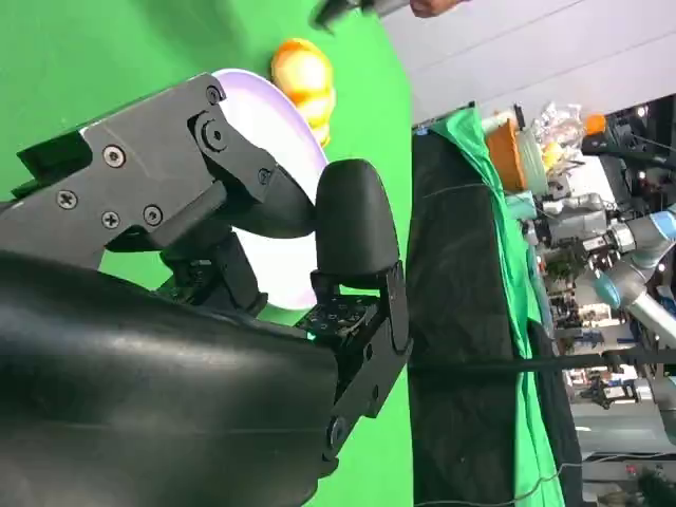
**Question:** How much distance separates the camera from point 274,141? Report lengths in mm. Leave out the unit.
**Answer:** 398

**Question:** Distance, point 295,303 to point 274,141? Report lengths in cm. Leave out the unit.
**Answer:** 16.1

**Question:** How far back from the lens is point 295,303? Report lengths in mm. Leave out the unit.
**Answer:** 348

